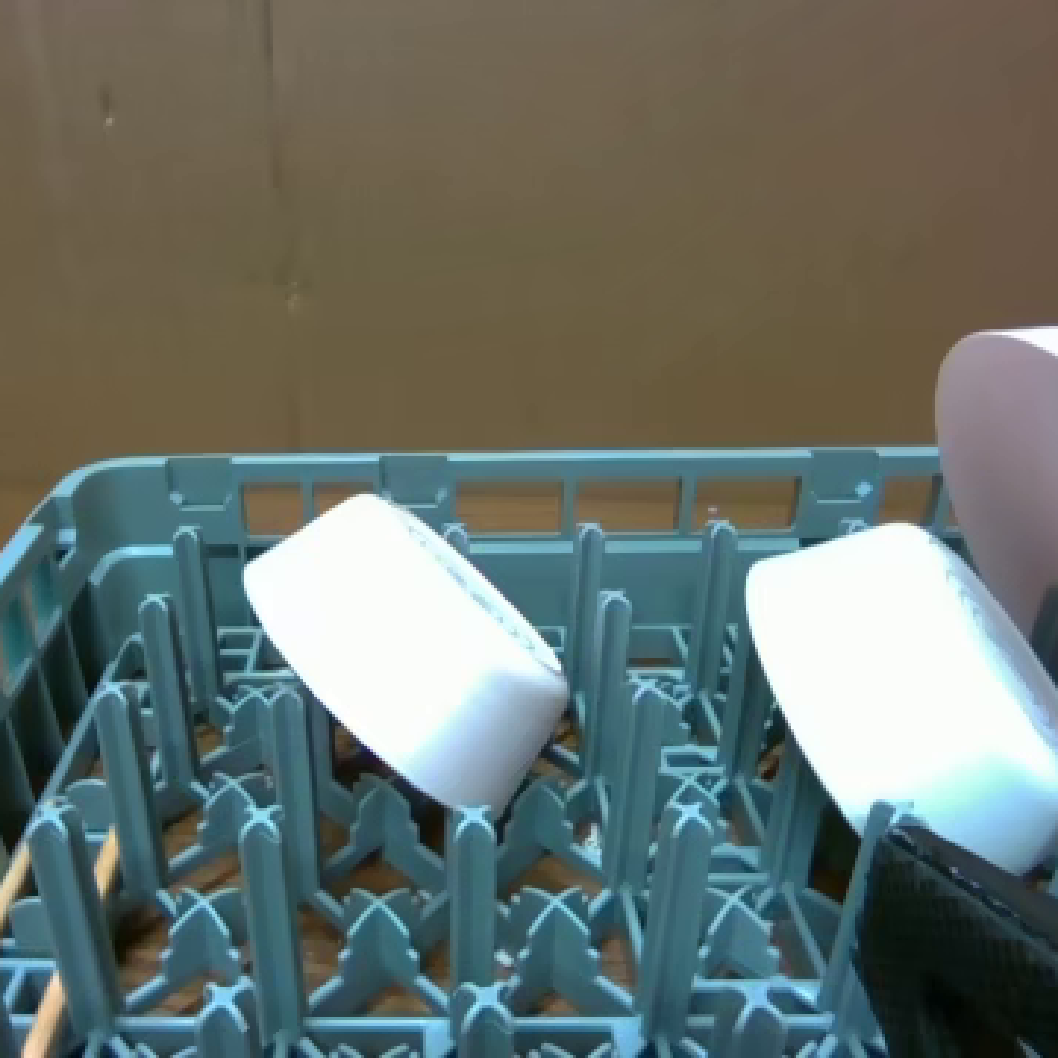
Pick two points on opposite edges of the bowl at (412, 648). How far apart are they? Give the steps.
True span: about 10.2 cm
Opposite edges: (295, 532), (530, 766)
Span in the image = sqrt((530 - 295)^2 + (766 - 532)^2) = 332 px
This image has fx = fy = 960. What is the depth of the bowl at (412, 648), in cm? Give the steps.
Depth = focal length * true span / span in the image = 960 * 10.2 / 332 = 29.5 cm
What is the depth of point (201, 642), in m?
0.389
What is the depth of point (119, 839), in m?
0.298
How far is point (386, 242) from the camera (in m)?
0.567
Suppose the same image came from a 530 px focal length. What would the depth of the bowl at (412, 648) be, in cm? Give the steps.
Depth = focal length * true span / span in the image = 530 * 10.2 / 332 = 16.3 cm
